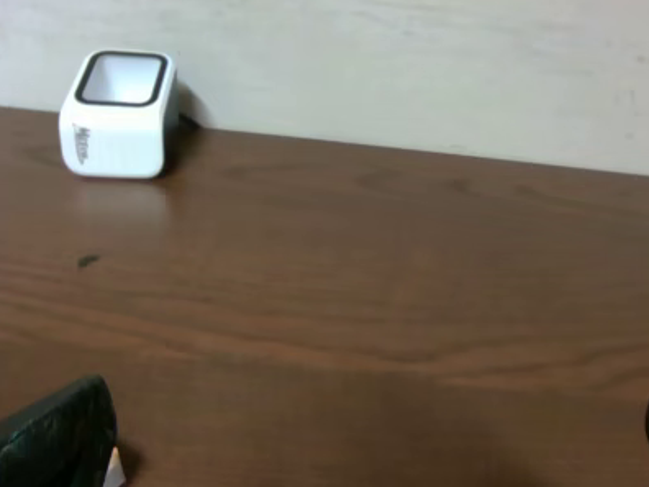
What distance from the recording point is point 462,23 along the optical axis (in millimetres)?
528

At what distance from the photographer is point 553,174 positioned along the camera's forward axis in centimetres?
57.3

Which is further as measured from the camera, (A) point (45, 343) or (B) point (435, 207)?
(B) point (435, 207)

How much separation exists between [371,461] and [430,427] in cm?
4.0

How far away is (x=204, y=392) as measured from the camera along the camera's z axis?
0.304m

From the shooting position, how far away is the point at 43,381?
0.306 m

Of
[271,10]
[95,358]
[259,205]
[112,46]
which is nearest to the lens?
[95,358]

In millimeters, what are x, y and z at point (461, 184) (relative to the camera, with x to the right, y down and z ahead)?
(142, -61, 538)

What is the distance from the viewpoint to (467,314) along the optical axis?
0.369 m

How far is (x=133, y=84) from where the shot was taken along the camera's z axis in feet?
1.663

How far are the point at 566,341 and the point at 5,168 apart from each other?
500 mm

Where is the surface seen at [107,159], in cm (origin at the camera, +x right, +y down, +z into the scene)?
(-19.3, -7.5, 49.2)

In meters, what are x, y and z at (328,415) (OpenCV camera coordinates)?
(0.003, 0.094, 0.294)

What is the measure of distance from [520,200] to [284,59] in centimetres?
28.9

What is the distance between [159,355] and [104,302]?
66 millimetres

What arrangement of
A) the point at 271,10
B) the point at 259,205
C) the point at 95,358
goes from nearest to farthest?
the point at 95,358 < the point at 259,205 < the point at 271,10

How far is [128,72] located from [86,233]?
0.177m

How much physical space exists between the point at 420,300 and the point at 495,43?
0.314 metres

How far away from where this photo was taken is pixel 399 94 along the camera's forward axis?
576 mm

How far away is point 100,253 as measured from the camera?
16.03 inches

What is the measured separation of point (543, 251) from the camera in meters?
0.443

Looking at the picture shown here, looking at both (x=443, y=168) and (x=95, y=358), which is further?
(x=443, y=168)
